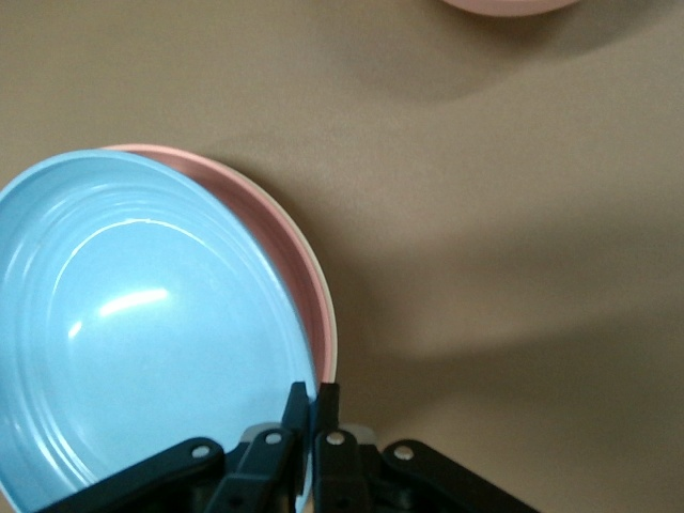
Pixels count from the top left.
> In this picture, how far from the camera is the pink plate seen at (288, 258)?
18.4 centimeters.
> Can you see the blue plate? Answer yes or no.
Yes.
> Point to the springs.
Not in this picture.
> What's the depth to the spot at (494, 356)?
21.8 centimeters.
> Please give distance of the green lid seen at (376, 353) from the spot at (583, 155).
No green lid in view.
